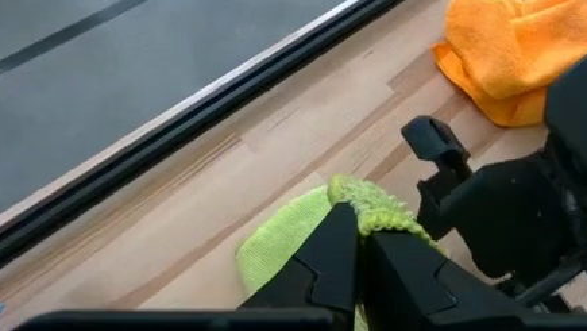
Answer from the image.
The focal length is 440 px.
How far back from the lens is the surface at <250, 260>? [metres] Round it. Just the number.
0.34

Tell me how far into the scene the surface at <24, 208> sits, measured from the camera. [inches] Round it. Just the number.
14

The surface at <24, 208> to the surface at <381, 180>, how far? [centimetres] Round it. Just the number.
29

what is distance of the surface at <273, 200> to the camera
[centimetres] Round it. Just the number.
37

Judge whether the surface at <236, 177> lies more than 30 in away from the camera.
no

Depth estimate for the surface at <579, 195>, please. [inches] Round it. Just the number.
7

